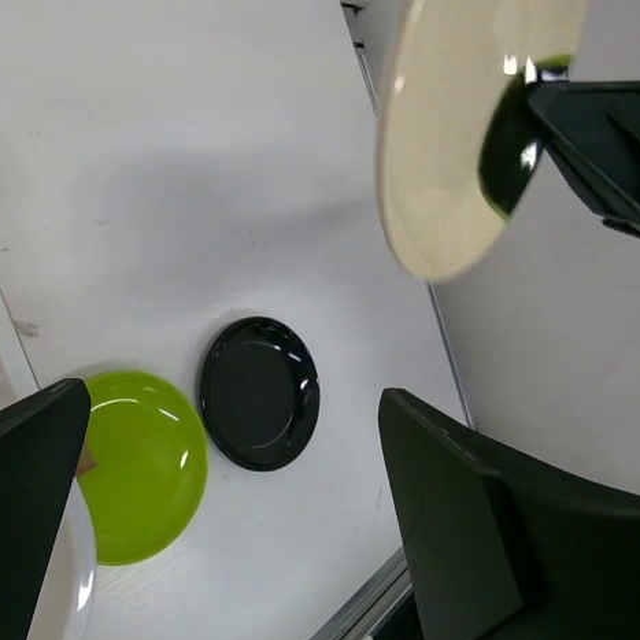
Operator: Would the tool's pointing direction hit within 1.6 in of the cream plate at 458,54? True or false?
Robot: false
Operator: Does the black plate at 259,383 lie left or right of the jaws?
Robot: That's right.
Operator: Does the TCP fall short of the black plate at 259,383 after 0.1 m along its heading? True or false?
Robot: true
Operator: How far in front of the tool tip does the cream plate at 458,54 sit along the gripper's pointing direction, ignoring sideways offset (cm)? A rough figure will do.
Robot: The cream plate at 458,54: 13 cm.
